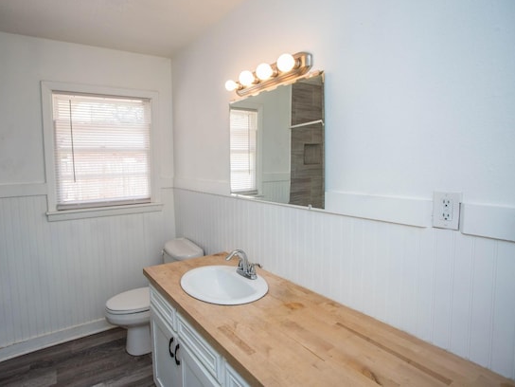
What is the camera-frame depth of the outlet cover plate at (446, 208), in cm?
95.8
